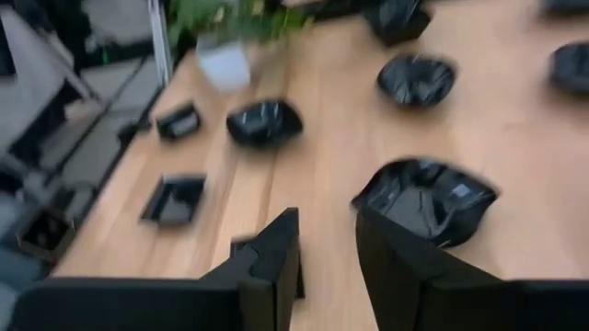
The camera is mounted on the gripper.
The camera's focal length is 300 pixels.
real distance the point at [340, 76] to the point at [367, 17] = 10.2 cm
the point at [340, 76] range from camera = 41.6 cm
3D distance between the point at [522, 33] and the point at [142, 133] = 53.9 cm
